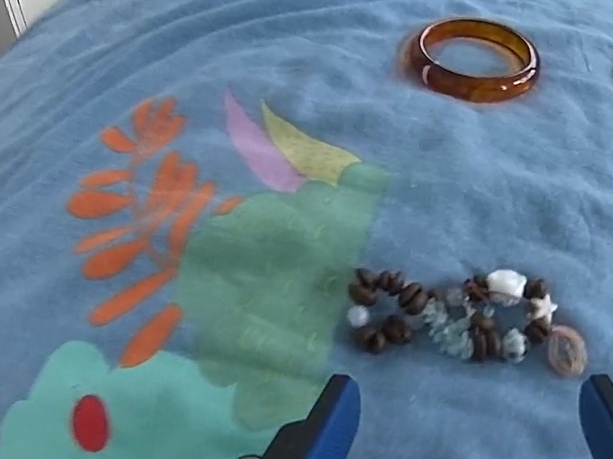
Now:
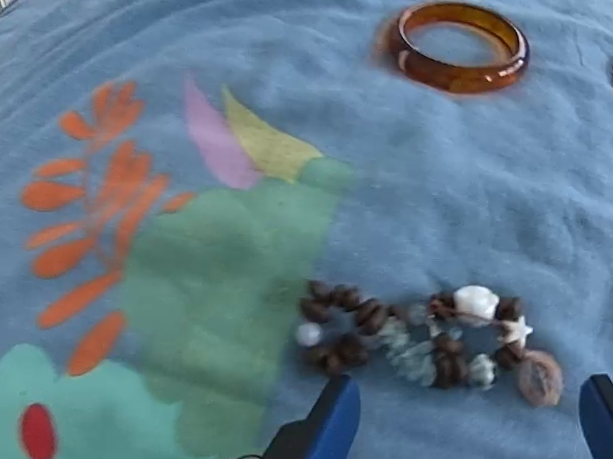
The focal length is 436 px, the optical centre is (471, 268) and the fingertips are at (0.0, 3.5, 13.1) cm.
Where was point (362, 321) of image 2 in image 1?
[406, 303]
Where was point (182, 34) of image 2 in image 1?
[214, 54]
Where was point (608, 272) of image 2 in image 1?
out of view
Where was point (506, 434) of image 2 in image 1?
[538, 402]
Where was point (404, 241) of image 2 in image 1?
[439, 232]
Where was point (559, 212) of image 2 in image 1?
[576, 204]
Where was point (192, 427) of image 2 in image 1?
[248, 405]
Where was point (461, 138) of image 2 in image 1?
[484, 142]
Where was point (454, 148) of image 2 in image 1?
[479, 151]
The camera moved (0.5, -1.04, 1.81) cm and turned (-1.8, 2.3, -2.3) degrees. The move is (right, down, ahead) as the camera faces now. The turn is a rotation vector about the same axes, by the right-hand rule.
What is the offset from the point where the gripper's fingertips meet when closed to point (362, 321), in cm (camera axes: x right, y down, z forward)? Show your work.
Match in image 1: (406, 303)
Lens distortion: small
With the camera's turn undone = (406, 303) rotated by (1.8, -2.3, 2.3) degrees = (387, 286)
Shift in y = 286 − 321 = -35 px
Pixels from centre = 286 − 268 = 18 px
Depth = (focal length × move down − pixels from centre × move ahead) ÷ shift = (436 × (-1.04) − 18 × 1.81) ÷ (-35) = (-453.44 − 32.58) ÷ (-35) = -486.02 ÷ (-35) = 13.9 cm
Right of the camera ≈ -3.6 cm
Down from the camera ≈ 1.8 cm
From the fingertips = (right, down, depth) − fingertips = (-3.6, 1.8, 13.9) − (0.0, 3.5, 13.1) = (-3.6, -1.7, 0.8) cm
Between the fingers? maybe
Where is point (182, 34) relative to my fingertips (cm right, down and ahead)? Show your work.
Match in image 1: (214, 54)
Lens distortion: too large to triangulate
Estimated depth ≈ 17.7 cm
Right of the camera ≈ -16.2 cm
Down from the camera ≈ -13.1 cm
From the fingertips = (right, down, depth) − fingertips = (-16.2, -13.1, 17.7) − (0.0, 3.5, 13.1) = (-16.2, -16.6, 4.6) cm
Between the fingers? no
